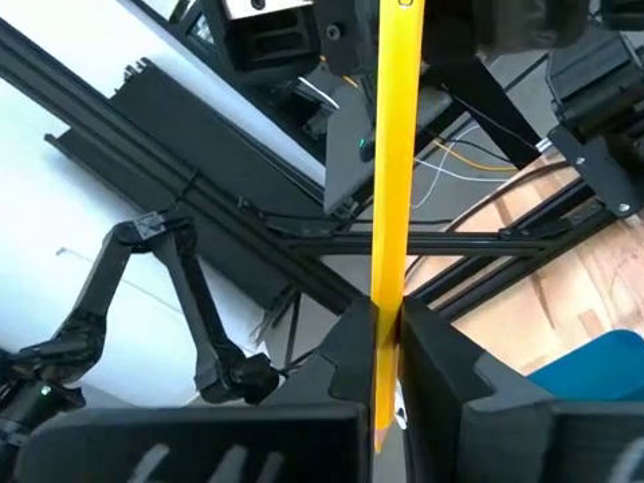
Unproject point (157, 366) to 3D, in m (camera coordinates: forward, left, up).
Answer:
(3.328, 1.229, -0.943)

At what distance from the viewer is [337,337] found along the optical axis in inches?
3.16

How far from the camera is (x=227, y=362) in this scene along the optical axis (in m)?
0.656

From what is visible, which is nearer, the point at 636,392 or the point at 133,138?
the point at 636,392

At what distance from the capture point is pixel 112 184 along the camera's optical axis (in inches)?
105.91

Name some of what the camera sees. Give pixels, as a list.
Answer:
- short stub (379, 432)

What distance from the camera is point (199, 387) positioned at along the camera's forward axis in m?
0.667

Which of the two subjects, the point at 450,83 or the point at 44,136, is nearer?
the point at 450,83

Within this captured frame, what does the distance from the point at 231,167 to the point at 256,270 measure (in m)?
0.730

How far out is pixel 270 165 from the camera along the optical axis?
117.33 inches

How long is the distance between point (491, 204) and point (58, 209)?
2668 mm

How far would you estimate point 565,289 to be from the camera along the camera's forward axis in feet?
1.458

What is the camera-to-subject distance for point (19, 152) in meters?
2.514

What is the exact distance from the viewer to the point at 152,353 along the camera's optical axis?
324.3 cm

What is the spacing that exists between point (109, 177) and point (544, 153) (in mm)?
2638

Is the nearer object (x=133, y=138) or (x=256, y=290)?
(x=133, y=138)

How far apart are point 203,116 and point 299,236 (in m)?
2.642

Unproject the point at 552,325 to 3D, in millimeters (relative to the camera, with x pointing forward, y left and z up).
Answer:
(432, -237, -86)
